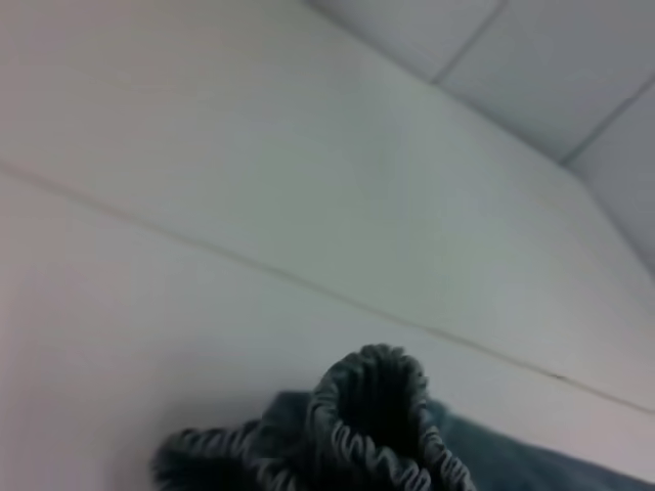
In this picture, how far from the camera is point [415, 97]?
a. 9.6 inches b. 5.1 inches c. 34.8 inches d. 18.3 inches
c.
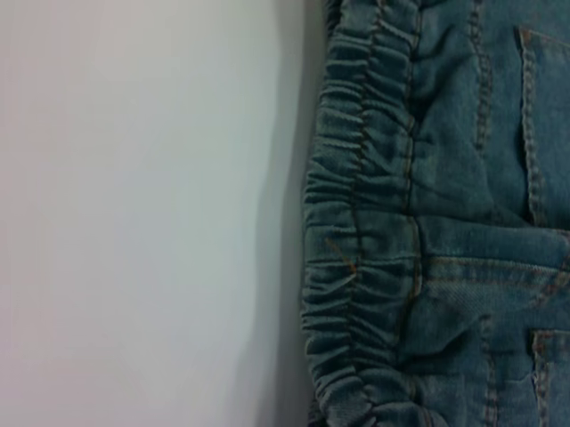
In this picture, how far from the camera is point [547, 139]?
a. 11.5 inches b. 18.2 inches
a.
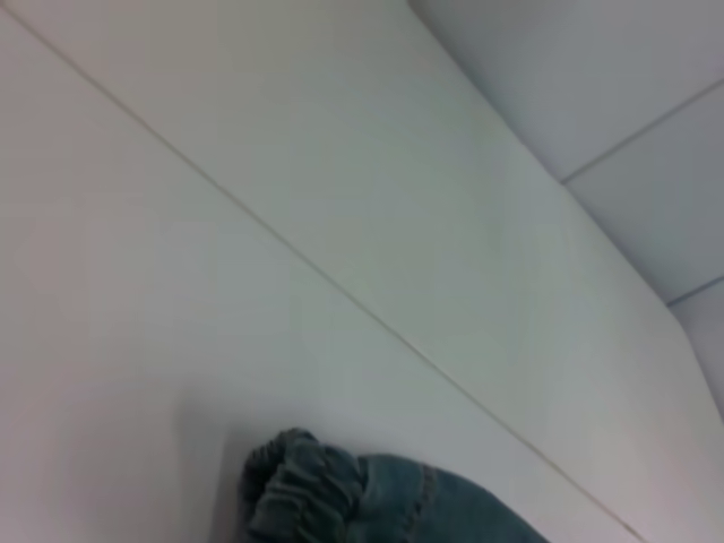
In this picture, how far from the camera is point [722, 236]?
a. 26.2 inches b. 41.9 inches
b.
